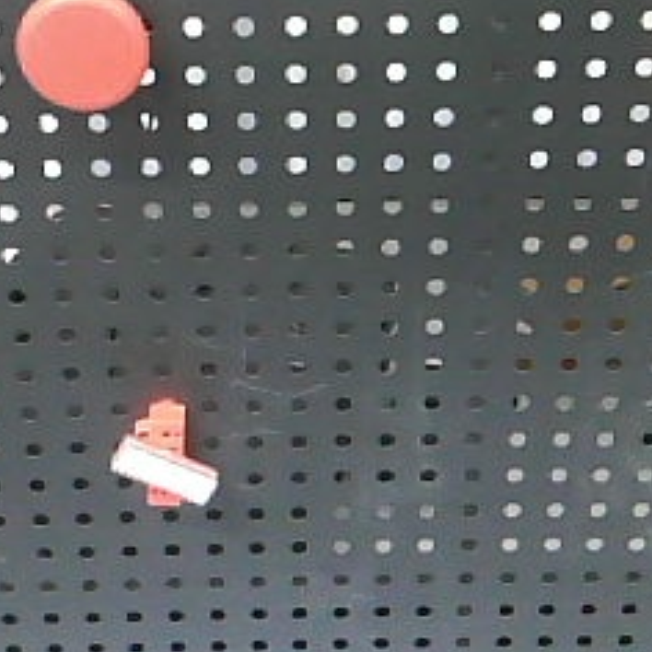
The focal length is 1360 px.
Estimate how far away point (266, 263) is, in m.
0.457
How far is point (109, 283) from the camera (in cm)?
45.7
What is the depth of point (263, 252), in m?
0.456
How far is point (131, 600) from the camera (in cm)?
52.0
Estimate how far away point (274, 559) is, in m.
0.512
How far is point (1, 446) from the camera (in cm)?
48.3
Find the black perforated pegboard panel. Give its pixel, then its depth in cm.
(40, 180), 43.9 cm
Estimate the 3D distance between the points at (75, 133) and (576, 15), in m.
0.161
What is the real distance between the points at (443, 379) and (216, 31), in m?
0.149
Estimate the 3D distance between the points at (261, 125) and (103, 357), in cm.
10.1
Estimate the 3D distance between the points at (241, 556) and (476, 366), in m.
0.118
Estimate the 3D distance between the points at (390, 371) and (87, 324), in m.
0.107
